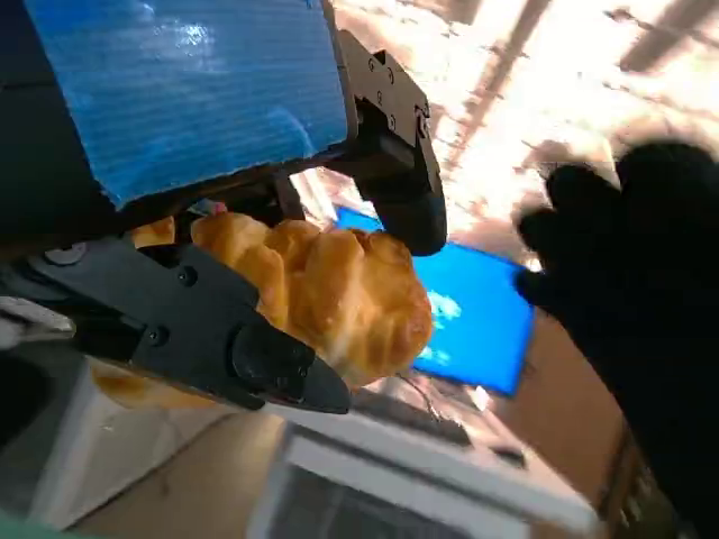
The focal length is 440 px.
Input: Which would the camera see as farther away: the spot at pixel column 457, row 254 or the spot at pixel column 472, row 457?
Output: Ranking the spot at pixel column 457, row 254 and the spot at pixel column 472, row 457 by depth, the farther comes out as the spot at pixel column 457, row 254.
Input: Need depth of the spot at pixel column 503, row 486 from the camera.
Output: The spot at pixel column 503, row 486 appears at a camera distance of 84.4 cm.
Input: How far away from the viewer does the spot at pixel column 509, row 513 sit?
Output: In camera coordinates, the spot at pixel column 509, row 513 has a depth of 87.2 cm.
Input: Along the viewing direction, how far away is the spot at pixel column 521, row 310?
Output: The spot at pixel column 521, row 310 lies at roughly 111.1 cm from the camera.
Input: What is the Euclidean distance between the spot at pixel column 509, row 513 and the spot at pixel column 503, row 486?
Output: distance from the spot at pixel column 509, row 513 to the spot at pixel column 503, row 486 is roughly 7.7 cm
